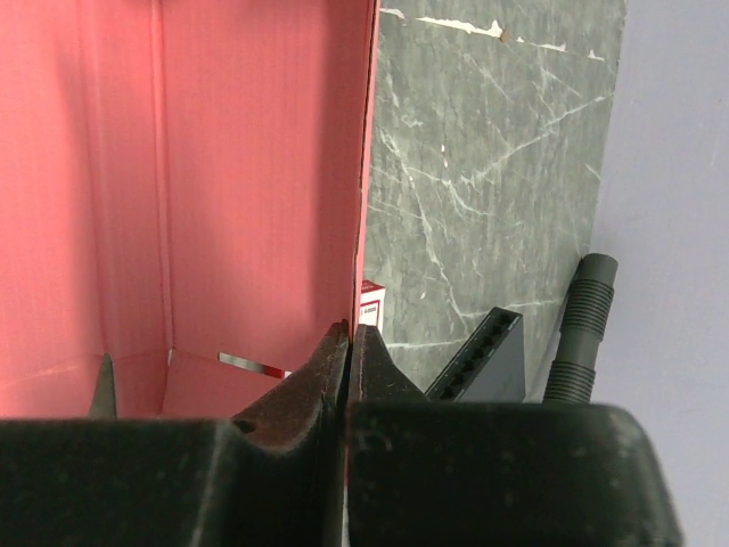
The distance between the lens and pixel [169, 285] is 180mm.
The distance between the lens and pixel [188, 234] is 171mm.
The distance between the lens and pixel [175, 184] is 168mm.
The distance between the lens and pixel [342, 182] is 138mm.
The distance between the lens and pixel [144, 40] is 154mm.
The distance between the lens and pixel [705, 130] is 490mm.
